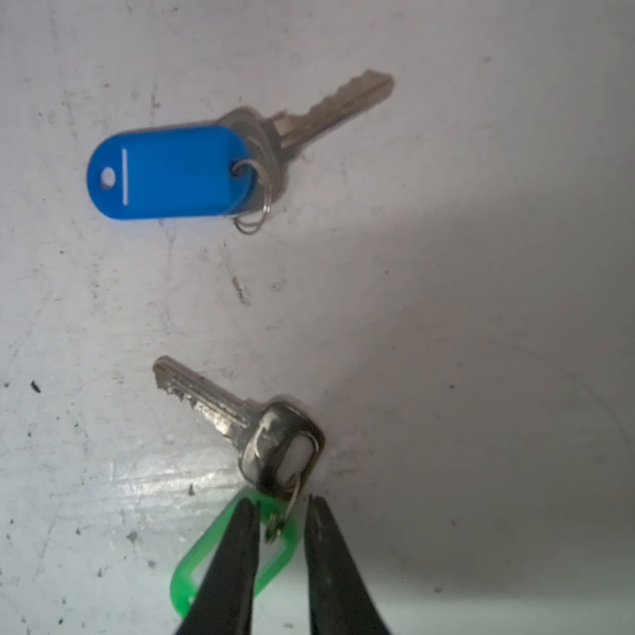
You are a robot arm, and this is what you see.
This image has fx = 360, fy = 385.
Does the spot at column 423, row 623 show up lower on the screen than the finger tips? yes
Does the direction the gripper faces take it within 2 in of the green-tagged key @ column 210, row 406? yes
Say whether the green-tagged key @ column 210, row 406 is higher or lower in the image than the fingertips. higher
